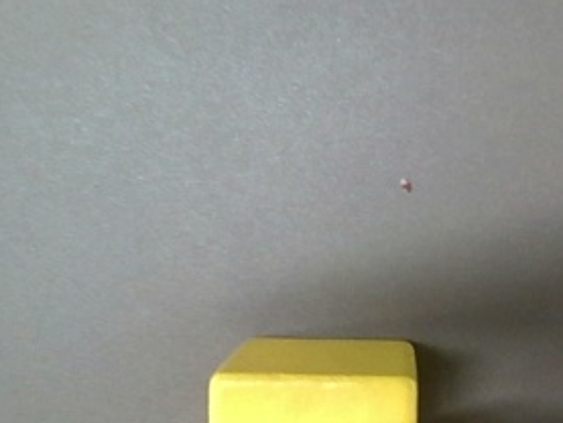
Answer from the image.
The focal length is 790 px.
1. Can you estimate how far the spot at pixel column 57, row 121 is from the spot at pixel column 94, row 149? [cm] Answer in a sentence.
The spot at pixel column 57, row 121 lies at a distance from the spot at pixel column 94, row 149 of about 1.3 cm.
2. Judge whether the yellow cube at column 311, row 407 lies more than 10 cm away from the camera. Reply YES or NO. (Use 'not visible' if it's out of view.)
YES
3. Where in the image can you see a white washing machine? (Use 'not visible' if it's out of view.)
not visible
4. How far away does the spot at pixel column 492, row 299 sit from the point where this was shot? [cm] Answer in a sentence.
The camera sees the spot at pixel column 492, row 299 at a depth of 22.1 cm.
